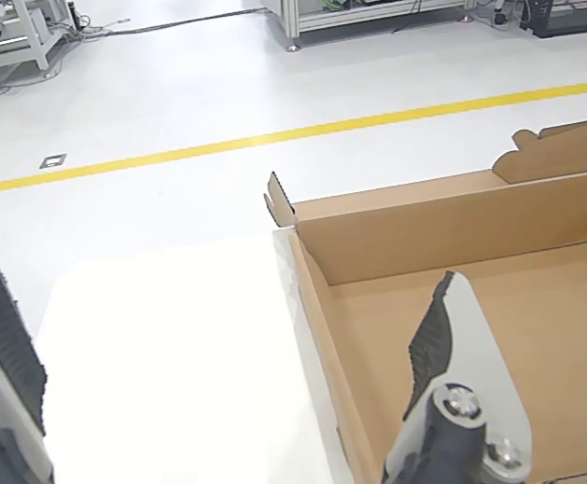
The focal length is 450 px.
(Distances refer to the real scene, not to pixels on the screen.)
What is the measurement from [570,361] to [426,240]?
0.14 metres

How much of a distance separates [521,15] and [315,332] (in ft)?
11.45

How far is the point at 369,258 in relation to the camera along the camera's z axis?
0.42 meters

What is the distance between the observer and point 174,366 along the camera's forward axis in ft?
1.19

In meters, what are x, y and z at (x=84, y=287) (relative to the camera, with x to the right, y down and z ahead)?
(-0.215, 0.047, 0.434)

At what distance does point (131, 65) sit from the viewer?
3.09m

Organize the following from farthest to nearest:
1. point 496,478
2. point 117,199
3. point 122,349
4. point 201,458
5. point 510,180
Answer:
point 117,199 → point 510,180 → point 122,349 → point 201,458 → point 496,478

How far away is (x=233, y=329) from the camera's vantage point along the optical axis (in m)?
0.39

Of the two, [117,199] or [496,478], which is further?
[117,199]

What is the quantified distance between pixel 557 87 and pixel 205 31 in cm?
247.0

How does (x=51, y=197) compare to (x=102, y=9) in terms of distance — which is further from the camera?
(x=102, y=9)

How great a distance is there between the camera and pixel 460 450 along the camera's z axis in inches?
3.01

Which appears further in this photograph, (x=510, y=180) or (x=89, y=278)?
(x=510, y=180)

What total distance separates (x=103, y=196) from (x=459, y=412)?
1.99 m

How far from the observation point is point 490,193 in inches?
16.37

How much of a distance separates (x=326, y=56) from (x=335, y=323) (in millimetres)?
2732

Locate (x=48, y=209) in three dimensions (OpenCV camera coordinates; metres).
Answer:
(-1.071, -0.148, 1.815)

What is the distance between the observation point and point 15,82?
122.37 inches

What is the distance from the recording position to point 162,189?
6.116 feet

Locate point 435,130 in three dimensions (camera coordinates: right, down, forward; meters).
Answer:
(0.602, -0.480, 2.058)

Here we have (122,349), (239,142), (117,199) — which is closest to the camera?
(122,349)

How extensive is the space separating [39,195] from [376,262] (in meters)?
1.94

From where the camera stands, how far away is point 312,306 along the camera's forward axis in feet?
1.04
